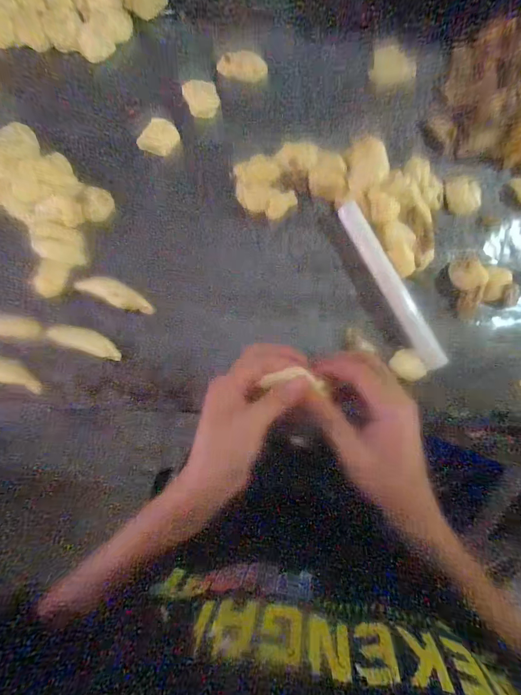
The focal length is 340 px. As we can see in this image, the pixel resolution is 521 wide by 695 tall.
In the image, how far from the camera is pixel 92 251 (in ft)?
1.412

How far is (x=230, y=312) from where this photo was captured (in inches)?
17.90

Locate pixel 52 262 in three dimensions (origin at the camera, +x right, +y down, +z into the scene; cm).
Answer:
(-25.5, -10.4, 41.6)

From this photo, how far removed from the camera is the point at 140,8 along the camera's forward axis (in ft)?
1.430

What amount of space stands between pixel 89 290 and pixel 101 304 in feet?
0.068

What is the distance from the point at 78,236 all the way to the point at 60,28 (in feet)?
0.862

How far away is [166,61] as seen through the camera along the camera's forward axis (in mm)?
448

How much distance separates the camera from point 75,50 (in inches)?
16.85

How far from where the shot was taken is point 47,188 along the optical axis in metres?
0.406

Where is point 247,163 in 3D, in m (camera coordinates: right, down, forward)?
(-0.017, -0.237, 0.438)

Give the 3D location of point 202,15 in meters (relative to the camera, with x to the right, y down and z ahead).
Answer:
(-0.076, -0.435, 0.444)

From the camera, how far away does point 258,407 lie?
0.903ft

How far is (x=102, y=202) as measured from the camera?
42.2 cm

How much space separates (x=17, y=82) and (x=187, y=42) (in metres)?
0.222

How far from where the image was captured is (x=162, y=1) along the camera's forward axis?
442 mm

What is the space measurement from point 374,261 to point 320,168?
138 millimetres

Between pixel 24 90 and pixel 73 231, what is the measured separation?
19.0 cm

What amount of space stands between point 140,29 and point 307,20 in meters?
0.215
